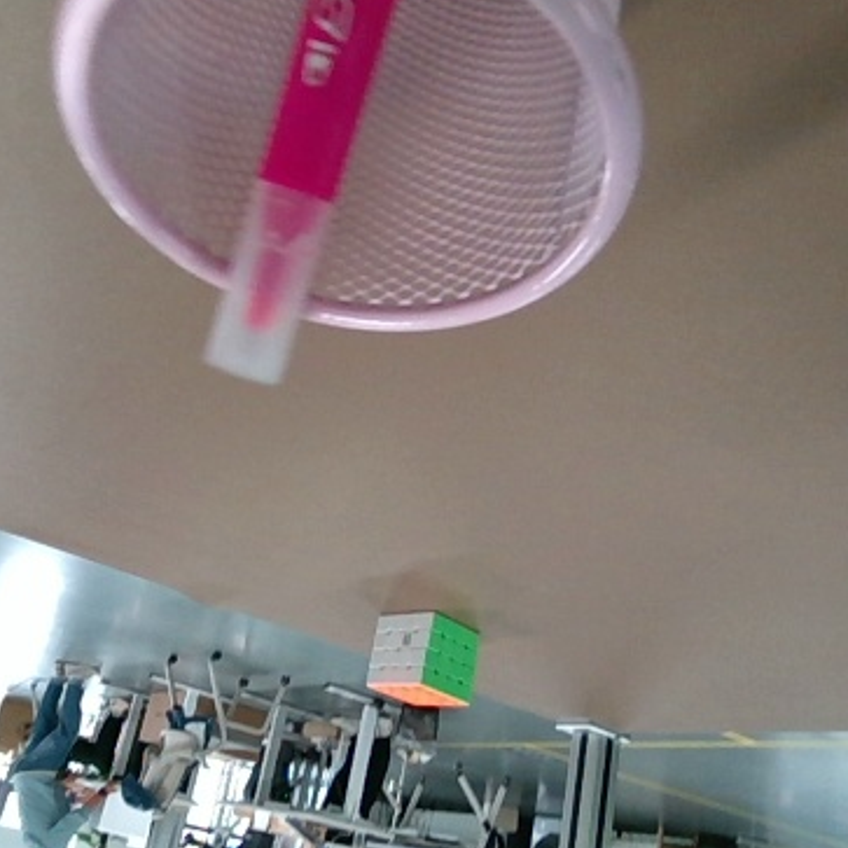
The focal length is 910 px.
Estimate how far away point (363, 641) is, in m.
0.83
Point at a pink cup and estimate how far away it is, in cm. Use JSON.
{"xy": [480, 176], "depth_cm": 17.2}
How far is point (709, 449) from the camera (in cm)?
38.7
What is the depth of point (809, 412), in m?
0.34
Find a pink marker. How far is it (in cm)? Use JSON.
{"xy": [323, 106], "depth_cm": 15.6}
